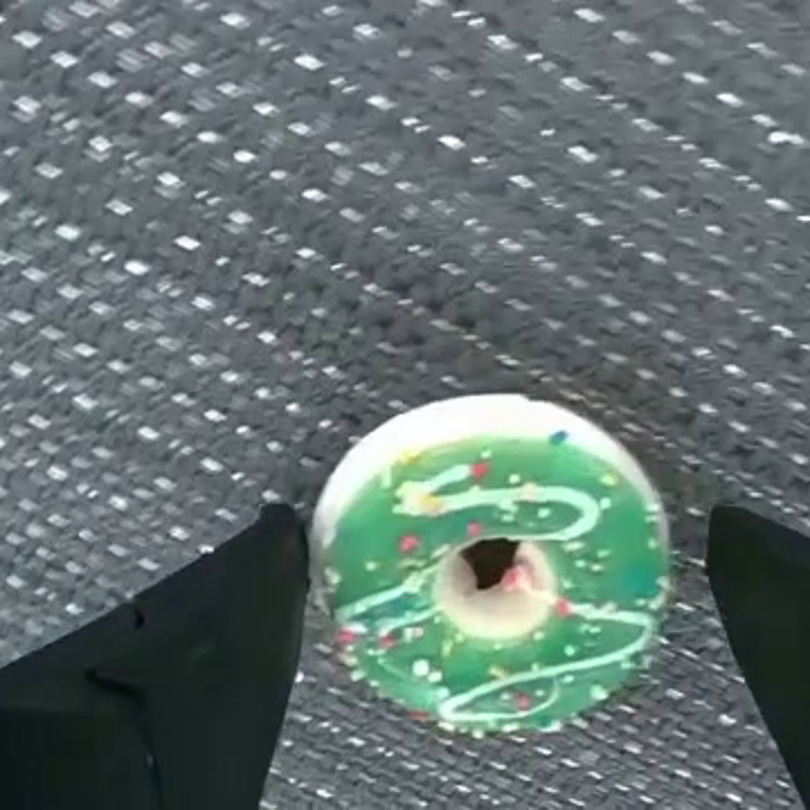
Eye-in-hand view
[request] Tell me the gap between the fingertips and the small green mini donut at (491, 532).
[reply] 21 millimetres.
